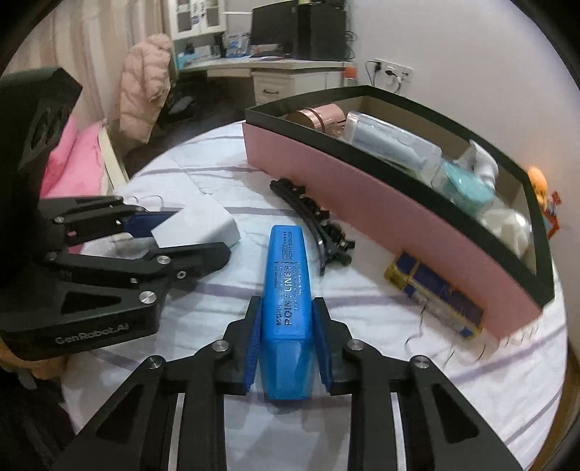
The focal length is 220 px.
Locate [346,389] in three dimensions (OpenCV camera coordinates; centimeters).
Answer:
(2.1, 4.8, 6.3)

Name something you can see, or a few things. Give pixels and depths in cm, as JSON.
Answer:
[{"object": "blue highlighter", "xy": [288, 308], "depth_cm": 10.7}]

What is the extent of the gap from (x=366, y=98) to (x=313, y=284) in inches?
12.35

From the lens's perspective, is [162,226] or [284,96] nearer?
[162,226]

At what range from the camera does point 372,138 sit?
174 millimetres

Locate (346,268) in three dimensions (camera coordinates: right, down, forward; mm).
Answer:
(38, 13, 140)

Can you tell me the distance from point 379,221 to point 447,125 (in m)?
0.24

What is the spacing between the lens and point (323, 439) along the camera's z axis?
0.08 meters

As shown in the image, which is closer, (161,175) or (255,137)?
(255,137)

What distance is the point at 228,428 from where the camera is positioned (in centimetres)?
8.1

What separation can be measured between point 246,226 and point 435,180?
6.75 inches

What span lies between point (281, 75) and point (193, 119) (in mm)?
1018

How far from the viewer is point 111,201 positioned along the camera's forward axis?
0.413 feet

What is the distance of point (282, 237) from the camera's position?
0.14 metres

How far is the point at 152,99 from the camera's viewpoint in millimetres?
1056

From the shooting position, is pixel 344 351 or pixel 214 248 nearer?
pixel 344 351

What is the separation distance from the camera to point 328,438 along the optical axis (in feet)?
0.26

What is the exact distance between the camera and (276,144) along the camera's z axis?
16.8 centimetres
